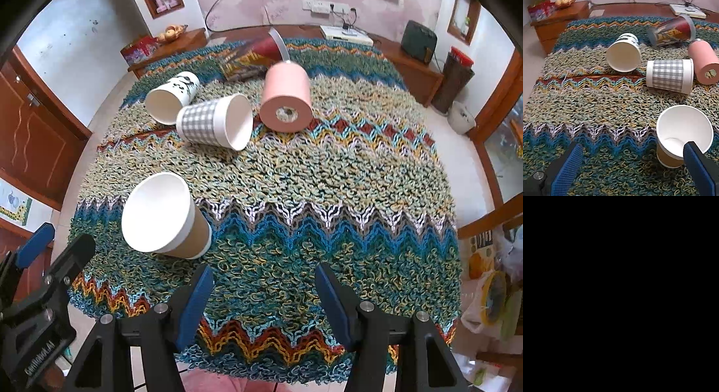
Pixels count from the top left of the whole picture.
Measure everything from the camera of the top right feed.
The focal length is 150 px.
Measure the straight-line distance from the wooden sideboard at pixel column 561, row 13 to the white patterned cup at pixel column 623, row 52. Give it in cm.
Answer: 117.9 centimeters
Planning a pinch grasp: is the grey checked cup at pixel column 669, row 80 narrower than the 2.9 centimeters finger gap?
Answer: nope
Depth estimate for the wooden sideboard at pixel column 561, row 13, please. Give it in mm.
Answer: 1066 millimeters
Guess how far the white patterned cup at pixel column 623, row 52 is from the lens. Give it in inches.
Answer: 11.8 inches
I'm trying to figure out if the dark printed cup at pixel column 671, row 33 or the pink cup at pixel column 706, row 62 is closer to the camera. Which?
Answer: the pink cup
